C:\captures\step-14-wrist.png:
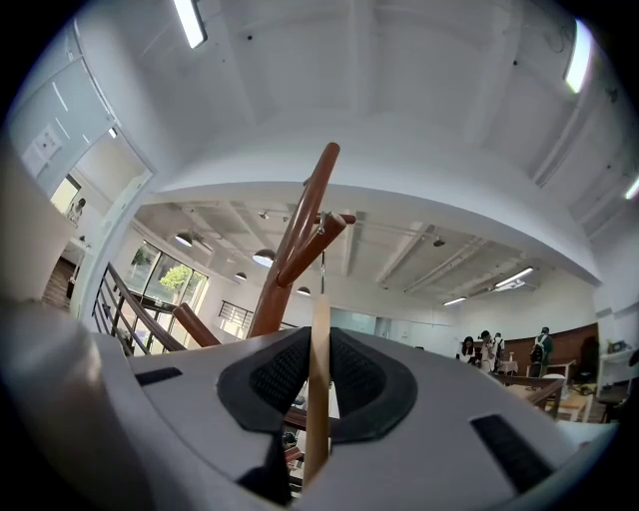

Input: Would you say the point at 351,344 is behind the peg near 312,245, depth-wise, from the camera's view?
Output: no
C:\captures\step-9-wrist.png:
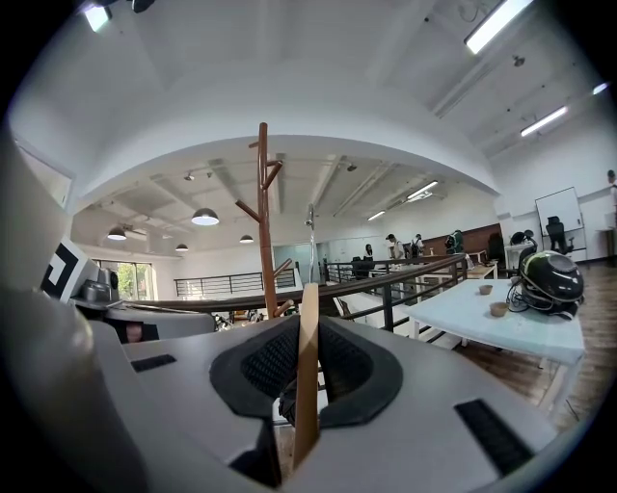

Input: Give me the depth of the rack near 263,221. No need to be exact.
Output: 0.4 m
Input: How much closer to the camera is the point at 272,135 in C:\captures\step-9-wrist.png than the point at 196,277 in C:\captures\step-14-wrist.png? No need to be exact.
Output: 4.9 m
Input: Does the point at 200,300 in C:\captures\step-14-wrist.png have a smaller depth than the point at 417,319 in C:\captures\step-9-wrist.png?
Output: no
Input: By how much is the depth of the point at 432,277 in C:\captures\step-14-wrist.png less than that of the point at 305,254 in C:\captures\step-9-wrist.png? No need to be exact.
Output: 2.9 m
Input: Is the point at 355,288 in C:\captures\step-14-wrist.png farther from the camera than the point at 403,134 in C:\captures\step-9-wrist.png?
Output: yes
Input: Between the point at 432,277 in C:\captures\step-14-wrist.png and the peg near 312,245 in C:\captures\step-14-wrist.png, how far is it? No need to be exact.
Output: 5.4 m
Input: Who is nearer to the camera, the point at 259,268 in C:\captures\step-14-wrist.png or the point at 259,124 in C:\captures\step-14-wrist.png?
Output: the point at 259,124 in C:\captures\step-14-wrist.png
